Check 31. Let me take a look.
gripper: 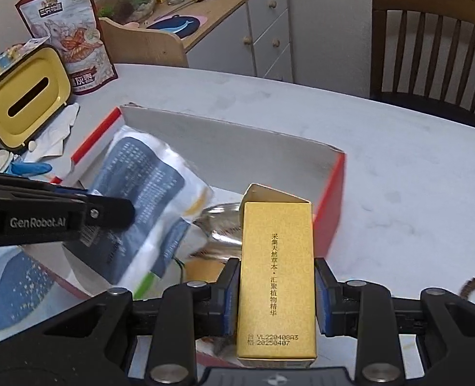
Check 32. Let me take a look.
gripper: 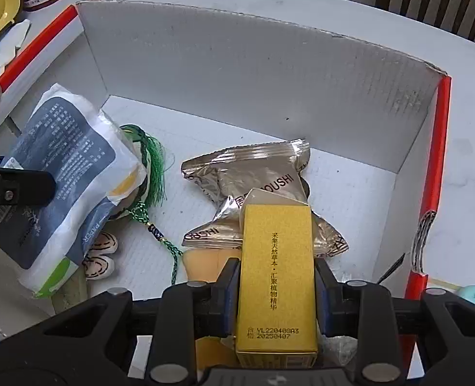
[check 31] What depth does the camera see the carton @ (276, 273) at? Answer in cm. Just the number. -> 12.8
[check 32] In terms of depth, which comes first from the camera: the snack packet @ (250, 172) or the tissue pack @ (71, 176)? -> tissue pack
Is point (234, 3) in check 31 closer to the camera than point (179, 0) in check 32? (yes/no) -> No
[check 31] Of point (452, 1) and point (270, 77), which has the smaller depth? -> point (452, 1)
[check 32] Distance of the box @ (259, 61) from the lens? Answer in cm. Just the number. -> 22.8
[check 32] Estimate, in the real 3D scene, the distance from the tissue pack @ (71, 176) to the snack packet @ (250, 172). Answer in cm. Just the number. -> 10.8
